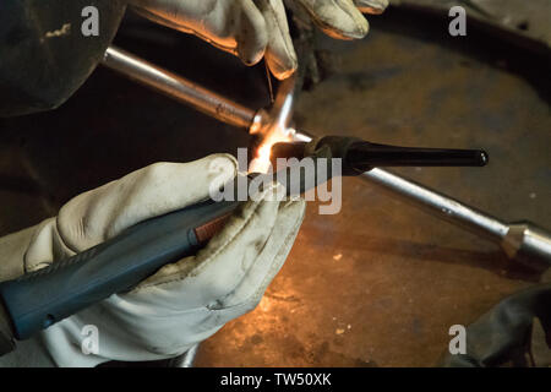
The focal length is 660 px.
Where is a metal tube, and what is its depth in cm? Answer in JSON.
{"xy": [178, 87], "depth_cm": 50.4}
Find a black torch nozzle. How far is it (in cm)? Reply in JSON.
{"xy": [380, 153], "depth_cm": 35.7}
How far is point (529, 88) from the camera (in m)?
0.574
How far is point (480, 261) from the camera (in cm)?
49.7
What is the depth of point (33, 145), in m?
0.582
